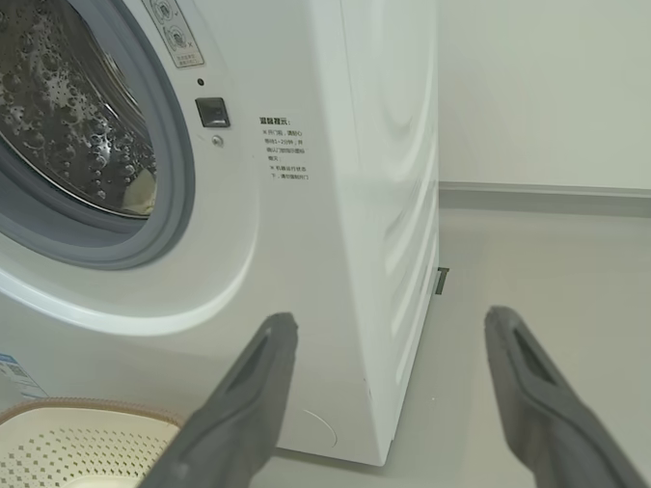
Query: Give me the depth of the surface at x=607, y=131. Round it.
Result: That's 33 in.
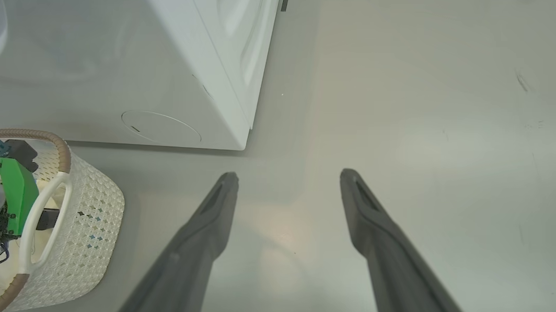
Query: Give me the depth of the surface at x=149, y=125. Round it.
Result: That's 14 in.
